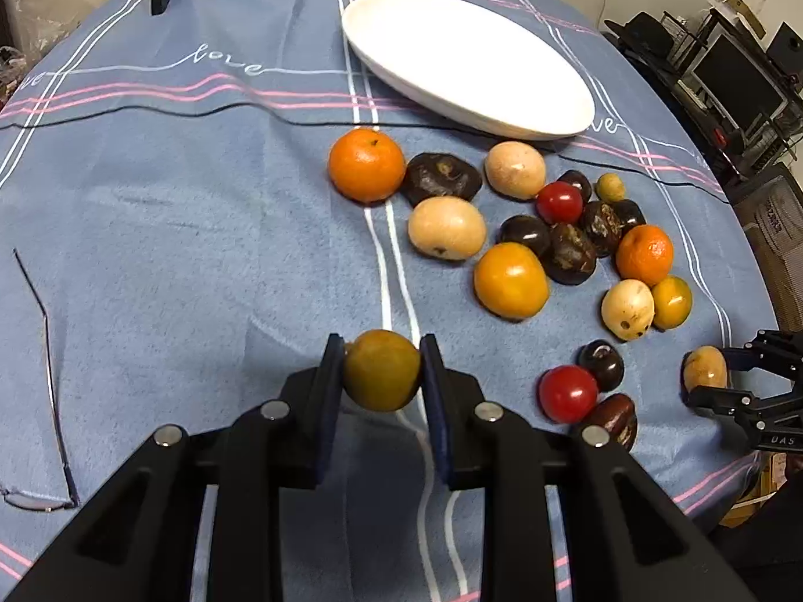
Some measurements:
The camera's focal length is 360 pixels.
Check whether the width of the tan fruit at (445, 226) is under 9 centimeters.
A. Yes
B. No
A
Figure out whether the dark wrinkled fruit at (430, 173) or the tan fruit at (445, 226) is nearer the camera.
A. the tan fruit
B. the dark wrinkled fruit
A
How far is the white plate from where the picture was taken?
A. 55.1 centimeters
B. 18.6 centimeters
C. 10.8 centimeters
D. 32.0 centimeters
D
